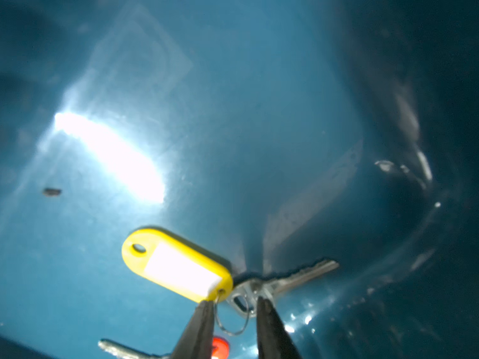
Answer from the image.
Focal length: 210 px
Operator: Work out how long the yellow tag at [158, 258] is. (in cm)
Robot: roughly 4.9cm
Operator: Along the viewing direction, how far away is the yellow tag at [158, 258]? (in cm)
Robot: roughly 8.6cm
